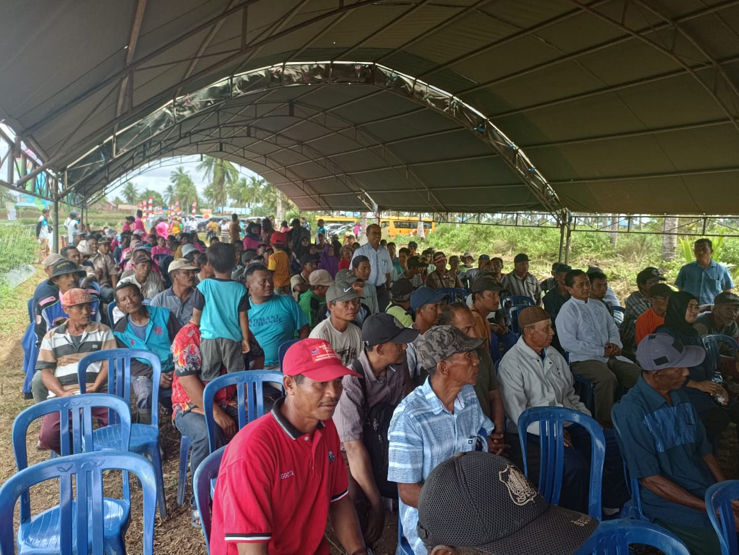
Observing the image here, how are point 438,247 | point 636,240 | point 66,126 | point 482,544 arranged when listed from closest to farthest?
point 482,544 → point 66,126 → point 636,240 → point 438,247

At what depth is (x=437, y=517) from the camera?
42.2 inches

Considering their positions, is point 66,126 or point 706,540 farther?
point 66,126

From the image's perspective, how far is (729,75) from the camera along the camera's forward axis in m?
7.32

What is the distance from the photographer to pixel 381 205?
19.3m

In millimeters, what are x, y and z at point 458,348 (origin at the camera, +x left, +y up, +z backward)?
(-398, -321, -2277)

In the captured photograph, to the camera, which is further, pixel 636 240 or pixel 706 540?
pixel 636 240

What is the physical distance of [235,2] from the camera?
18.3 feet

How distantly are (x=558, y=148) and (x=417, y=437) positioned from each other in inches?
408

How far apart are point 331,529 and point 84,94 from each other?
506 centimetres

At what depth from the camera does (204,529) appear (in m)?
1.92

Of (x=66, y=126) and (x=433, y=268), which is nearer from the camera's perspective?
(x=66, y=126)

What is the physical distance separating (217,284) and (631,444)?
114 inches

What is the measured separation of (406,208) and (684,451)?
15623mm

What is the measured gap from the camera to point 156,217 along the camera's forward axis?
160 feet

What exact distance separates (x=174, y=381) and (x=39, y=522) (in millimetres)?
1124

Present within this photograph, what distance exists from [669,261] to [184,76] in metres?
15.5

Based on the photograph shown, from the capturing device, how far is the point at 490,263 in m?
8.52

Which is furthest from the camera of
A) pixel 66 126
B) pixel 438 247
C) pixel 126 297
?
pixel 438 247

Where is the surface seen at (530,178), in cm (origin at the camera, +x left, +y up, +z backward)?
(-389, 238, -1222)

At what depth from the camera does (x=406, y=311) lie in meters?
4.72

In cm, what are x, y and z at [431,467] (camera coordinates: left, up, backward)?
(-26, -79, -210)

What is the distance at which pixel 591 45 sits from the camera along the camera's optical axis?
775 centimetres
